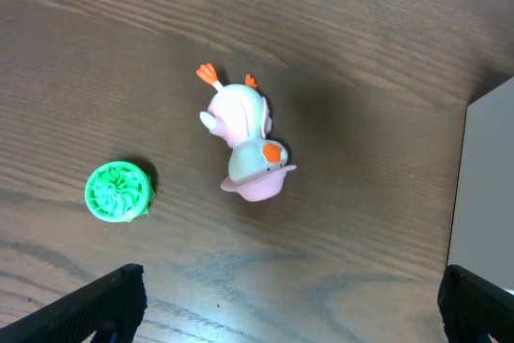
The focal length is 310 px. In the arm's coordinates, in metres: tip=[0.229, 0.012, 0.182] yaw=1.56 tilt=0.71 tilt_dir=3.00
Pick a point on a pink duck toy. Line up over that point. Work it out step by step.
Pink duck toy: pixel (235, 119)
Spot straight below the gripper: (262, 259)
Error right in the picture ~ -0.027 m
Error up in the picture ~ 0.115 m
Picture right, in the arm's axes = (cos(yaw), sin(yaw)) = (cos(1.56), sin(1.56)) = (0.011, 1.000)
Picture up, in the arm's axes = (-sin(yaw), cos(yaw)) = (-1.000, 0.011)
Move = error right * picture right + error up * picture up = -0.027 * (0.011, 1.000) + 0.115 * (-1.000, 0.011) = (-0.115, -0.026) m
Target = tip + move = (0.229, 0.012) + (-0.115, -0.026) = (0.114, -0.014) m
Length of the move = sqrt((-0.115)**2 + (-0.026)**2) = 0.118 m
Lined up before the move (within 0.02 m)? 0.118 >= 0.02, so no
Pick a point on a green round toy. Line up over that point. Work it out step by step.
Green round toy: pixel (119, 191)
Spot straight below the gripper: (262, 259)
Error right in the picture ~ -0.122 m
Error up in the picture ~ 0.055 m
Picture right, in the arm's axes = (cos(yaw), sin(yaw)) = (cos(1.56), sin(1.56)) = (0.011, 1.000)
Picture up, in the arm's axes = (-sin(yaw), cos(yaw)) = (-1.000, 0.011)
Move = error right * picture right + error up * picture up = -0.122 * (0.011, 1.000) + 0.055 * (-1.000, 0.011) = (-0.056, -0.121) m
Target = tip + move = (0.229, 0.012) + (-0.056, -0.121) = (0.173, -0.109) m
Length of the move = sqrt((-0.056)**2 + (-0.121)**2) = 0.133 m
Lined up before the move (within 0.02 m)? 0.133 >= 0.02, so no
